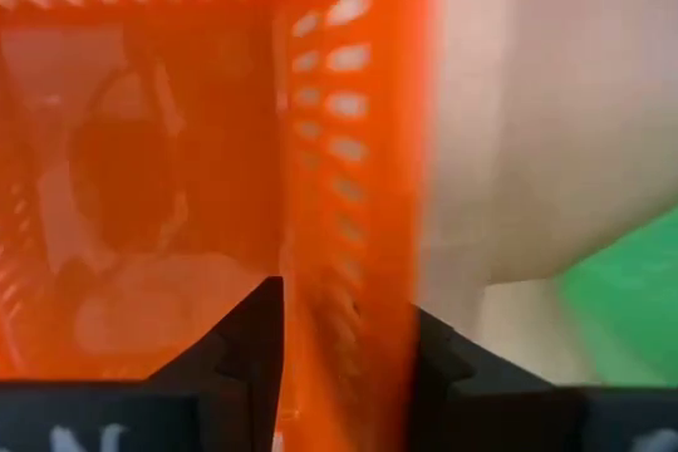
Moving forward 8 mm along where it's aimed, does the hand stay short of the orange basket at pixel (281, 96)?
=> Yes
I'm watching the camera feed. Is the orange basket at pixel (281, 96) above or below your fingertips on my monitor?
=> Above
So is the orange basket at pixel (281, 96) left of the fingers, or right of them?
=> Left!
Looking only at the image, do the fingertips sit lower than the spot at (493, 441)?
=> No
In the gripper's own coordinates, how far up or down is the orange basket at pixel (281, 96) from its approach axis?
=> Up by 50 mm
